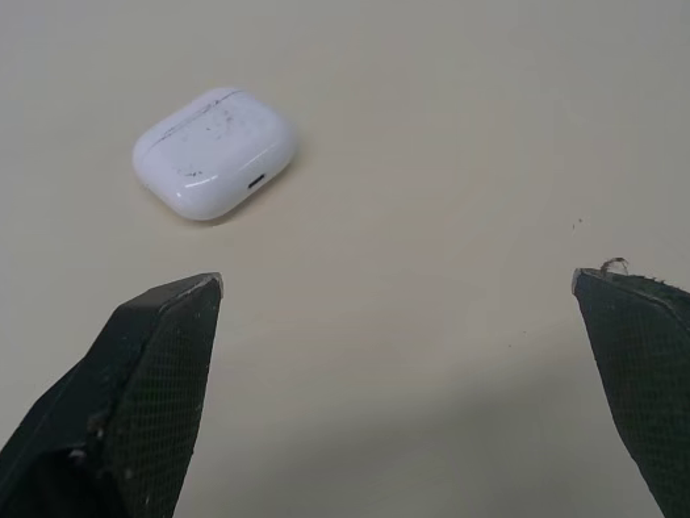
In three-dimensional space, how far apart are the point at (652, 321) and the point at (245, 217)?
129 millimetres.
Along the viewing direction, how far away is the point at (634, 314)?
78 millimetres.
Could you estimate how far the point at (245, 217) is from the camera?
173 millimetres.
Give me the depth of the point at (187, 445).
79 millimetres.
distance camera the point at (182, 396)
78 millimetres.
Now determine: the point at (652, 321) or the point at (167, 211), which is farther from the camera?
The point at (167, 211).
